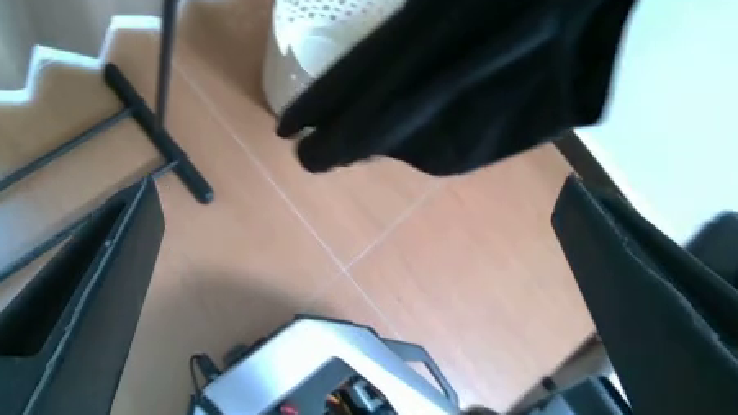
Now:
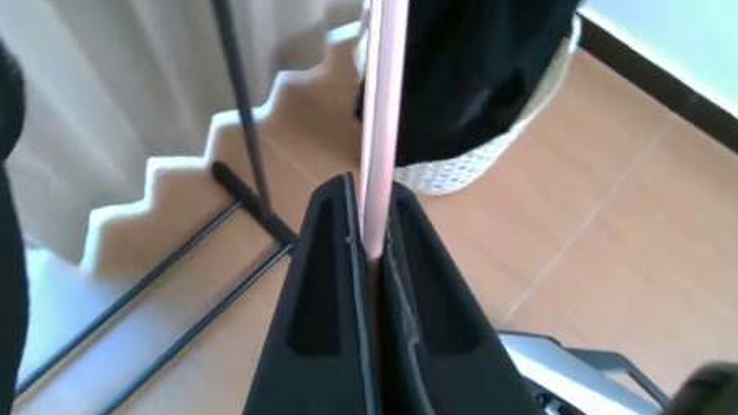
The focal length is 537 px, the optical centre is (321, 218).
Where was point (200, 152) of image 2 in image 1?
[96, 52]
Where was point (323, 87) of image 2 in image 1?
[228, 10]
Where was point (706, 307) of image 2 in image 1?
[512, 269]
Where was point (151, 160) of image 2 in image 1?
[37, 49]
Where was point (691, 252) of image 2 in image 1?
[511, 224]
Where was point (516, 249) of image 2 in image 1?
[379, 199]
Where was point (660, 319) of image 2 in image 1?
[478, 274]
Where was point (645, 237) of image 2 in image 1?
[481, 206]
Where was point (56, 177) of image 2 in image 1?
out of view
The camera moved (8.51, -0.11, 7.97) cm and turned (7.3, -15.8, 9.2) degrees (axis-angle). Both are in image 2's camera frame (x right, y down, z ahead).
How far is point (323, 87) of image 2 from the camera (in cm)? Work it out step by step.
In image 1: (228, 10)
Lens distortion: small
Corrected for the turn = (228, 10) rotated by (-7.3, 15.8, -9.2) degrees = (352, 93)
Shift in x = 352 - 323 = 29 px
Pixels from centre = 352 - 321 = 31 px
Depth = (focal length * move right - pixels from centre * move ahead) / shift = (537 * 8.51 - 31 * 7.97) / 29 = (4569.87 - 247.07) / 29 = 4322.8 / 29 = 149.1 cm
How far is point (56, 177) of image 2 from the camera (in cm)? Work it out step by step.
In image 1: out of view, so can't triangulate
Estimated depth: about 107.7 cm
